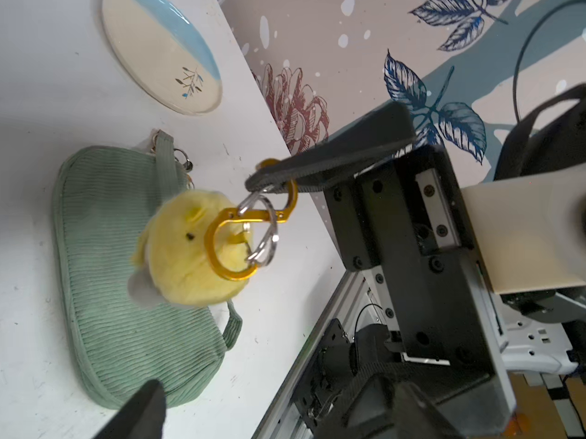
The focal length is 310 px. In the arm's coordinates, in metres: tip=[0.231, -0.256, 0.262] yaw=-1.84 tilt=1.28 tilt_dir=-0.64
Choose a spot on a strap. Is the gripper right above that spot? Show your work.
Strap: pixel (234, 324)
Spot straight below the gripper: (19, 433)
Offset right in the image ≈ 0.171 m
Offset up in the image ≈ 0.114 m
Image right, in the arm's axes = (cos(yaw), sin(yaw)) = (cos(-1.84), sin(-1.84)) = (-0.266, -0.964)
Image up, in the arm's axes = (-sin(yaw), cos(yaw)) = (0.964, -0.266)
Move = offset right · image right + offset up · image up = 0.171 · (-0.266, -0.964) + 0.114 · (0.964, -0.266) = (0.064, -0.195) m
New position = tip + move = (0.231, -0.256) + (0.064, -0.195) = (0.295, -0.451) m
Length of the move = √(0.064² + (-0.195)²) = 0.205 m
Lined up (within 0.02 m)? 0.205 ≥ 0.02, so no
